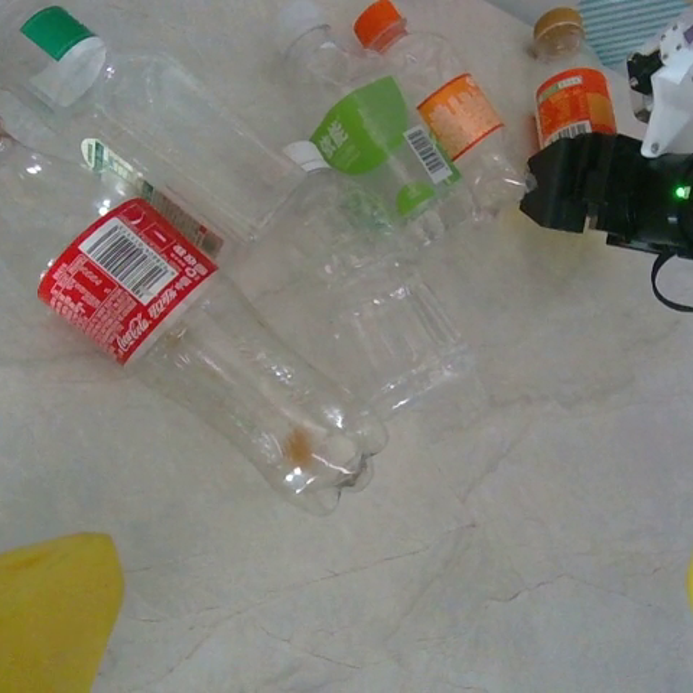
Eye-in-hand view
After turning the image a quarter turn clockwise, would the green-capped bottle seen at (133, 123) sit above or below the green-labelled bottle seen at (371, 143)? above
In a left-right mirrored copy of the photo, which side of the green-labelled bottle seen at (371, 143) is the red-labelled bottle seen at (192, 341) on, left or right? right
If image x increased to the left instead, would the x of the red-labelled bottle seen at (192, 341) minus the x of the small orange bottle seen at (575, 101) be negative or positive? positive
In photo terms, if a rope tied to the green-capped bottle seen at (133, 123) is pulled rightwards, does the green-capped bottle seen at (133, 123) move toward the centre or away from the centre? toward the centre
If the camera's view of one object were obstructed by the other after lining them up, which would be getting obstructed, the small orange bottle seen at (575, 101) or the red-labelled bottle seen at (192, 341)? the small orange bottle
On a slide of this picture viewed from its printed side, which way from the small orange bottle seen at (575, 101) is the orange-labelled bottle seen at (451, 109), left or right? left
